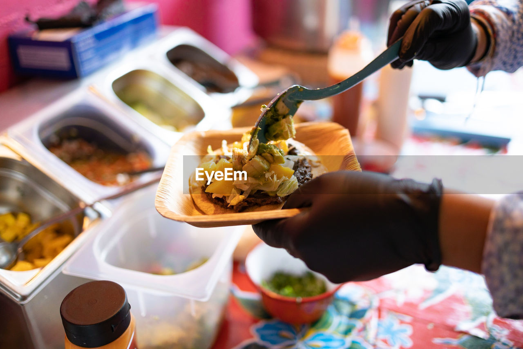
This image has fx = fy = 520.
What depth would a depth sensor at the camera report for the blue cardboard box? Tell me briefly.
Its depth is about 76.2 cm.
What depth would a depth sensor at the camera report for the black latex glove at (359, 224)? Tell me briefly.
Its depth is about 45.3 cm.
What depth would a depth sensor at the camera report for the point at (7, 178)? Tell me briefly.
Its depth is about 64.3 cm.
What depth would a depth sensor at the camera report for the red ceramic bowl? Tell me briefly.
Its depth is about 62.8 cm.
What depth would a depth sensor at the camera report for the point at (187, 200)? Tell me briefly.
Its depth is about 52.2 cm.
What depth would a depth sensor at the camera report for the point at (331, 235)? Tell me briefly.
Its depth is about 45.6 cm.
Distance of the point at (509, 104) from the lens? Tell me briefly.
The point at (509, 104) sits about 106.9 cm away.
